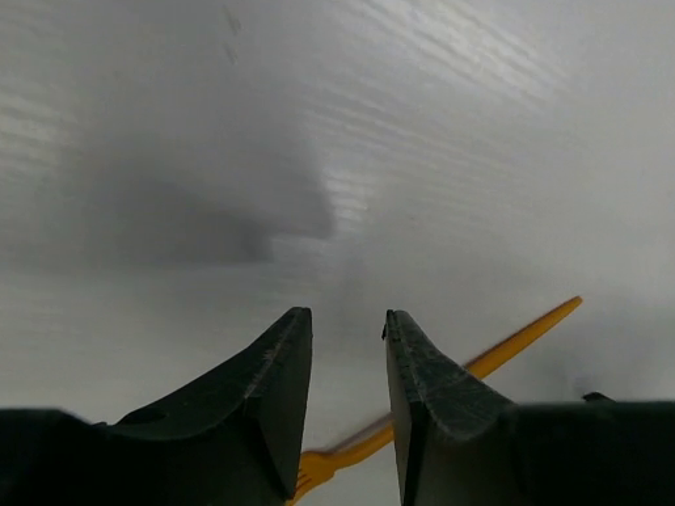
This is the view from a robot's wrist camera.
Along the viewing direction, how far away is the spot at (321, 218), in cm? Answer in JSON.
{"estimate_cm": 16.6}
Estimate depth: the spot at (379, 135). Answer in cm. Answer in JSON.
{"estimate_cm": 15.7}
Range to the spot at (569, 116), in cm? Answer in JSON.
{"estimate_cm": 17.3}
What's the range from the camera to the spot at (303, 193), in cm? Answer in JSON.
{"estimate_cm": 16.0}
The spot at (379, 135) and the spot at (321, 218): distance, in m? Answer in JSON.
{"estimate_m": 0.032}
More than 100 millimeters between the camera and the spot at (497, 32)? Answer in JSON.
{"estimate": true}
